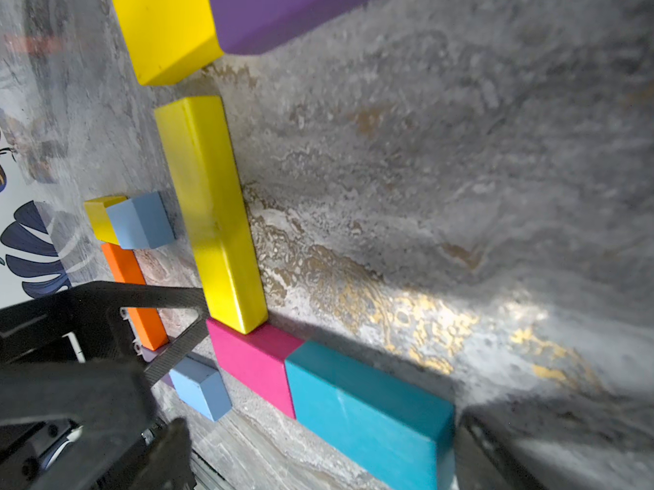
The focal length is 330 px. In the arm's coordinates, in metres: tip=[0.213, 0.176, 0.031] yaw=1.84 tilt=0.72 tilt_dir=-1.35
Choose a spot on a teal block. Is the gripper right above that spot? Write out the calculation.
Teal block: pixel (374, 416)
Where the gripper would land: (356, 405)
Error right in the image ~ 0.006 m
Error up in the image ~ 0.000 m
Image right, in the arm's axes = (cos(yaw), sin(yaw)) = (cos(1.84), sin(1.84)) = (-0.266, 0.964)
Image up, in the arm's axes = (-sin(yaw), cos(yaw)) = (-0.964, -0.266)
Move = error right * image right + error up * image up = 0.006 * (-0.266, 0.964) + 0.000 * (-0.964, -0.266) = (-0.002, 0.006) m
Target = tip + move = (0.213, 0.176) + (-0.002, 0.006) = (0.211, 0.182) m
Length of the move = sqrt((-0.002)**2 + 0.006**2) = 0.006 m
Lined up (within 0.02 m)? 0.006 < 0.02, so yes
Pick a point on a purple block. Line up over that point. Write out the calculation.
Purple block: pixel (269, 1)
Where the gripper would land: (356, 405)
Error right in the image ~ -0.026 m
Error up in the image ~ 0.102 m
Image right, in the arm's axes = (cos(yaw), sin(yaw)) = (cos(1.84), sin(1.84)) = (-0.266, 0.964)
Image up, in the arm's axes = (-sin(yaw), cos(yaw)) = (-0.964, -0.266)
Move = error right * image right + error up * image up = -0.026 * (-0.266, 0.964) + 0.102 * (-0.964, -0.266) = (-0.091, -0.052) m
Target = tip + move = (0.213, 0.176) + (-0.091, -0.052) = (0.122, 0.124) m
Length of the move = sqrt((-0.091)**2 + (-0.052)**2) = 0.105 m
Lined up before moving (within 0.02 m)? 0.105 >= 0.02, so no
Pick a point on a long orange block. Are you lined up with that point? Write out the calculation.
Long orange block: pixel (127, 271)
Where the gripper would land: (356, 405)
Error right in the image ~ -0.228 m
Error up in the image ~ -0.039 m (as if seen from straight overhead; perspective puts the point's pixel above the landing spot)
Image right, in the arm's axes = (cos(yaw), sin(yaw)) = (cos(1.84), sin(1.84)) = (-0.266, 0.964)
Image up, in the arm's axes = (-sin(yaw), cos(yaw)) = (-0.964, -0.266)
Move = error right * image right + error up * image up = -0.228 * (-0.266, 0.964) + (-0.039) * (-0.964, -0.266) = (0.098, -0.209) m
Target = tip + move = (0.213, 0.176) + (0.098, -0.209) = (0.311, -0.033) m
Length of the move = sqrt(0.098**2 + (-0.209)**2) = 0.231 m
Lined up (within 0.02 m)? 0.231 >= 0.02, so no
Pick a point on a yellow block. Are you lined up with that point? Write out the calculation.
Yellow block: pixel (191, 119)
Where the gripper would land: (356, 405)
Error right in the image ~ -0.075 m
Error up in the image ~ 0.076 m
Image right, in the arm's axes = (cos(yaw), sin(yaw)) = (cos(1.84), sin(1.84)) = (-0.266, 0.964)
Image up, in the arm's axes = (-sin(yaw), cos(yaw)) = (-0.964, -0.266)
Move = error right * image right + error up * image up = -0.075 * (-0.266, 0.964) + 0.076 * (-0.964, -0.266) = (-0.053, -0.093) m
Target = tip + move = (0.213, 0.176) + (-0.053, -0.093) = (0.160, 0.083) m
Length of the move = sqrt((-0.053)**2 + (-0.093)**2) = 0.107 m
Lined up (within 0.02 m)? 0.107 >= 0.02, so no
